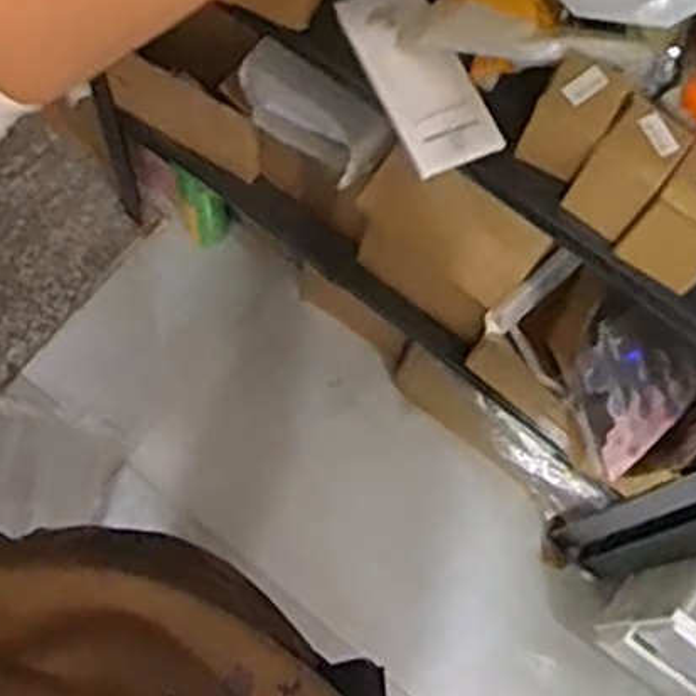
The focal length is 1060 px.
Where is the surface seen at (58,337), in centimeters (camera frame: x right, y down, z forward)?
(-43.3, -1.5, 156.5)

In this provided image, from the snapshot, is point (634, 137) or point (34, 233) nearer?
point (634, 137)

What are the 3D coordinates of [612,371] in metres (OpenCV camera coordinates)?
(0.228, 0.020, 0.925)

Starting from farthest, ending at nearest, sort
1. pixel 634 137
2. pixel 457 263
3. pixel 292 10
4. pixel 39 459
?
pixel 39 459
pixel 457 263
pixel 292 10
pixel 634 137

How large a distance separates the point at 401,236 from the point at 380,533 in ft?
2.129

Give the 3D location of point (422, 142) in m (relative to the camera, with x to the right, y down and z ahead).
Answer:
(0.056, -0.155, 0.793)

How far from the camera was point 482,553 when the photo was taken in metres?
1.543

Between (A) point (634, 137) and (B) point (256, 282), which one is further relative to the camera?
(B) point (256, 282)

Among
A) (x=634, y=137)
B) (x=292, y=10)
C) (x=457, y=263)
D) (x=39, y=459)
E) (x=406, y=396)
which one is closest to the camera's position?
(x=634, y=137)

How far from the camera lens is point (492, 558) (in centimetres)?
153.8

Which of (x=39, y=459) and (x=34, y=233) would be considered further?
(x=34, y=233)

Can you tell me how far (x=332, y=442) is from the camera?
1536 millimetres

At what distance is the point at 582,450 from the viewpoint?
923 millimetres

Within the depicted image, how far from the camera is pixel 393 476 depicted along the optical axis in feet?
5.047

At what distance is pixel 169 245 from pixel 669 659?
88.4 cm

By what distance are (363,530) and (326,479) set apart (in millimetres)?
94

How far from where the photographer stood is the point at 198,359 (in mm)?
1571

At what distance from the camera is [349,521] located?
154.8cm

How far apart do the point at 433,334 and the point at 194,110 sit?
37.9 centimetres

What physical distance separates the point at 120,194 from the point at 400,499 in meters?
0.628

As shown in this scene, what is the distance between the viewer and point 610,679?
1.467m

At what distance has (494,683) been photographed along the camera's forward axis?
153.8cm

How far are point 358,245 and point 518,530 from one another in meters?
0.533
